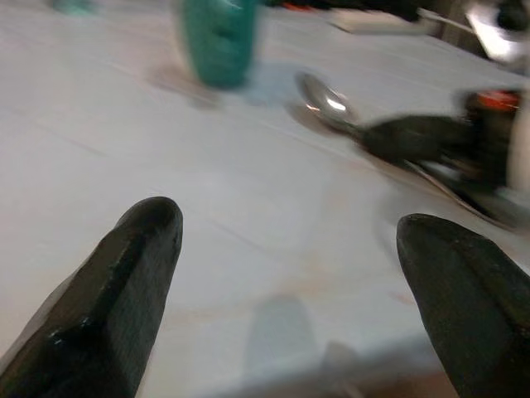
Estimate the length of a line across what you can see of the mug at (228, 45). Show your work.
True span ≈ 5.7 cm
Opposite edges: (185, 45), (252, 45)
Apparent span = 252 − 185 = 67 px
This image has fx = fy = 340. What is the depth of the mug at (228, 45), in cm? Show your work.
Depth = focal length × true span / apparent span = 340 × 5.7 / 67 = 28.9 cm
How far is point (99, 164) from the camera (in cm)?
20.5
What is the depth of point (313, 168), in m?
0.224
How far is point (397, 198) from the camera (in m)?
0.208
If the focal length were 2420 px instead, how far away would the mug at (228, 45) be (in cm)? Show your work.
Depth = focal length × true span / apparent span = 2420 × 5.7 / 67 = 205.9 cm
